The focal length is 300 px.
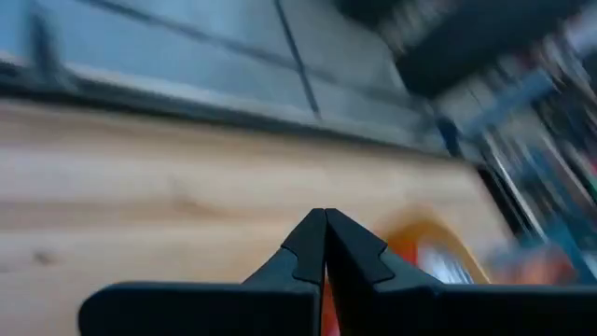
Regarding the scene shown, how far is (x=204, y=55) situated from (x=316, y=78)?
85.1 cm

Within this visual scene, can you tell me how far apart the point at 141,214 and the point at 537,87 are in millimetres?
3413

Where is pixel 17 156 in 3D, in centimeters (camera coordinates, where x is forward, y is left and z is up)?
(19.4, 18.3, 0.9)

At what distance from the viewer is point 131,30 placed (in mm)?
1433

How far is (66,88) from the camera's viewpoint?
0.217 m

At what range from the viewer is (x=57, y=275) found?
0.575ft

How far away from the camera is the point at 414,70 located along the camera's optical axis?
2.963m

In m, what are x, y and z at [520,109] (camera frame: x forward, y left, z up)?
(2.808, -2.069, 0.572)

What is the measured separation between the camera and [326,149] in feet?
1.265

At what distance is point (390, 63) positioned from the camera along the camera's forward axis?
3.271m

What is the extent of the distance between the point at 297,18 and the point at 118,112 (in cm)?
258.1

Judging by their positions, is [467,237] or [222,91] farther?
[222,91]

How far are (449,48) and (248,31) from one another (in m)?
1.829

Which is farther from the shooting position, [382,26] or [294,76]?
[382,26]

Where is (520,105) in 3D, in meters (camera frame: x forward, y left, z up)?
(2.773, -2.035, 0.608)

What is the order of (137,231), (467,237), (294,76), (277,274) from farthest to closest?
1. (294,76)
2. (467,237)
3. (137,231)
4. (277,274)

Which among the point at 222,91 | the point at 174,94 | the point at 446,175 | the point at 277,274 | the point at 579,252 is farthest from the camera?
the point at 222,91

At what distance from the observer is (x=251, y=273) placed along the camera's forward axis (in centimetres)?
24.5

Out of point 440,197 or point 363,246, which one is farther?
point 440,197

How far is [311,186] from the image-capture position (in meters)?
0.336

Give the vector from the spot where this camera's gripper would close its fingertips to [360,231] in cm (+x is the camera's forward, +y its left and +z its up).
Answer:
(-2.5, -0.7, 0.2)

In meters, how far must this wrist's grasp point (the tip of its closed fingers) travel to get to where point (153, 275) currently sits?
0.154

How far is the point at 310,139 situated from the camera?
37.6 cm

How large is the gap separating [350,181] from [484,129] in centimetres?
323.3

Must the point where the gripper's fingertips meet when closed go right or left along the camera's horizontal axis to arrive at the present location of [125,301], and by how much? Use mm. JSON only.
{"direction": "left", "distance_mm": 30}

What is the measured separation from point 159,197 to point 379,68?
3098 millimetres

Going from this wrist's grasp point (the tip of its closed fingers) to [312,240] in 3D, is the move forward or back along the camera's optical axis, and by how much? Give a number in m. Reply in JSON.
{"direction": "back", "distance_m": 0.032}
